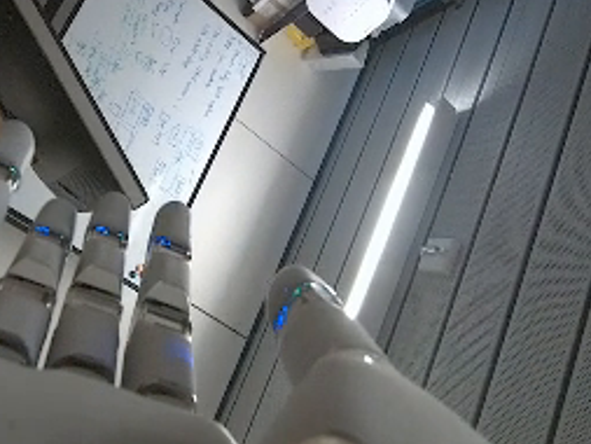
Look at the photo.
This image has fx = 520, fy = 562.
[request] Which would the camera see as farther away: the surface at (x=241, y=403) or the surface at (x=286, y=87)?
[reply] surface at (x=286, y=87)
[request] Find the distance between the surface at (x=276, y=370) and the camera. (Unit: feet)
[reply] 7.6
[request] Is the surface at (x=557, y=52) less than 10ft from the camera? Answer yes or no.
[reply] yes
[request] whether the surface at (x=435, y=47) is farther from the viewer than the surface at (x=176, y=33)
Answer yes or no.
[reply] yes
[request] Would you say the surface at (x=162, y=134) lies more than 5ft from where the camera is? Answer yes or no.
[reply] yes
